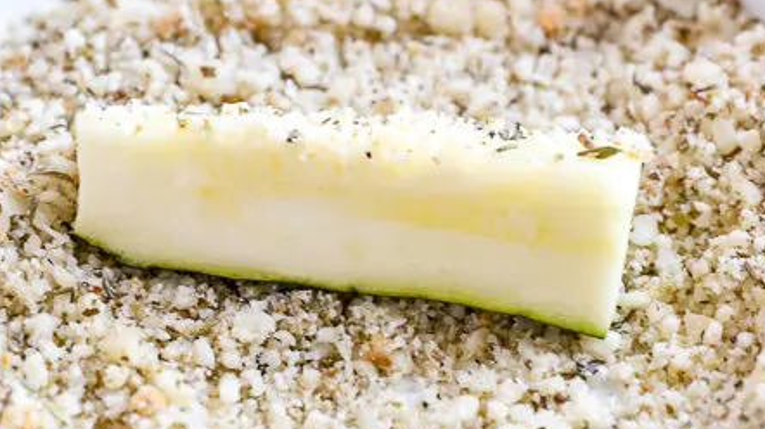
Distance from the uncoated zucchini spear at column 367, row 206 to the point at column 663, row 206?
Around 4.3 cm
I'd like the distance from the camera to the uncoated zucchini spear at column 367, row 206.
Around 38.6 cm
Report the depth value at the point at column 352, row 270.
Around 39.1 cm
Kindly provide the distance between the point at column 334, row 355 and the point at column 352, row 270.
Around 1.2 cm
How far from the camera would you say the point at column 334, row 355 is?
Around 38.8 cm
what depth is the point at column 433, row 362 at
Around 38.7 cm
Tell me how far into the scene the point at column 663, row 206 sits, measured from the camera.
Around 40.1 cm
